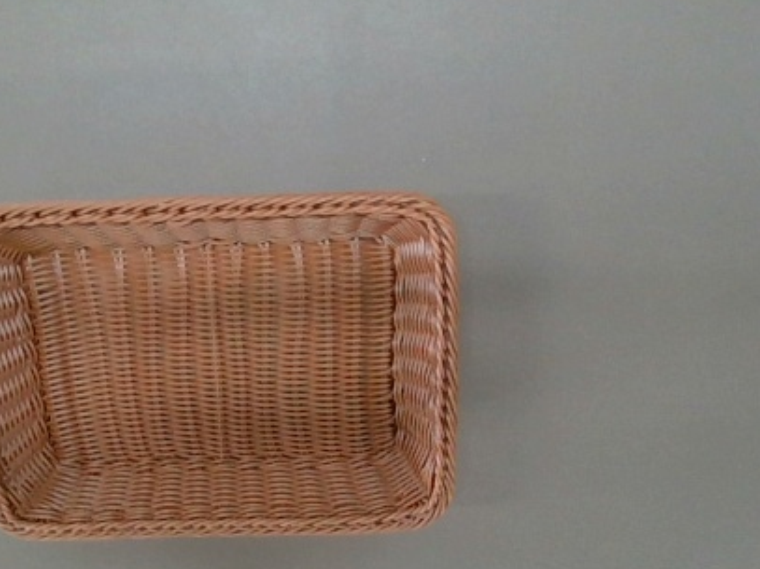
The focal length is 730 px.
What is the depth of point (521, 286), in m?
0.54
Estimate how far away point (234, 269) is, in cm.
53.4
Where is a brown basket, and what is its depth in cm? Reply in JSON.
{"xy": [191, 213], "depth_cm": 46.7}
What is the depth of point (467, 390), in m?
0.56
